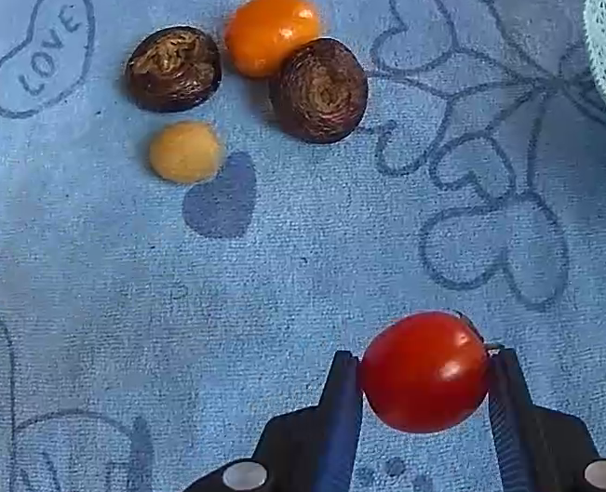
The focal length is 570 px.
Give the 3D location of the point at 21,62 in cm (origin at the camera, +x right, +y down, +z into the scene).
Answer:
(-14.5, -8.7, 25.3)

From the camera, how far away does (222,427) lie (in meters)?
0.201

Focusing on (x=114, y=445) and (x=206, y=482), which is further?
(x=114, y=445)

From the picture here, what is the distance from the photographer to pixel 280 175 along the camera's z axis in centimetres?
23.1

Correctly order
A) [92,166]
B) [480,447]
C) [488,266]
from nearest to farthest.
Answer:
[480,447]
[488,266]
[92,166]

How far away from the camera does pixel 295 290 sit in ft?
0.704

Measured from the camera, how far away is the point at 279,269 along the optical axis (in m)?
0.218

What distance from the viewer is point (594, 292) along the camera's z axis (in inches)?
8.19

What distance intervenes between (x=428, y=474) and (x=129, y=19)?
0.241 m

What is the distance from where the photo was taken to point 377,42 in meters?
0.249

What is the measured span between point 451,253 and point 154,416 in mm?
130

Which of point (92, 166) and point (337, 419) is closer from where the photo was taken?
point (337, 419)

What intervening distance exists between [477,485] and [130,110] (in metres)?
0.209

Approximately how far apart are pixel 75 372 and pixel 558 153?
0.218 meters

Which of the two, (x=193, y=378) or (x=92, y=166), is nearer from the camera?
(x=193, y=378)

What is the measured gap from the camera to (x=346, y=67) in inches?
8.48

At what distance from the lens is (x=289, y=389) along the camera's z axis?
20.5 centimetres

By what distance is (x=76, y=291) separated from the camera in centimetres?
21.8

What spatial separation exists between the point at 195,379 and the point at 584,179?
0.586 ft

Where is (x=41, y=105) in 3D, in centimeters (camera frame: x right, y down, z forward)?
(-12.7, -6.3, 24.6)

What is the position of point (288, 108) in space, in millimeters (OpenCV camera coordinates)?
(-7, -53, 218)

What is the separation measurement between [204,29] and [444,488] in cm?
22.1

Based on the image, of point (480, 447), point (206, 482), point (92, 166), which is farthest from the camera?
point (92, 166)
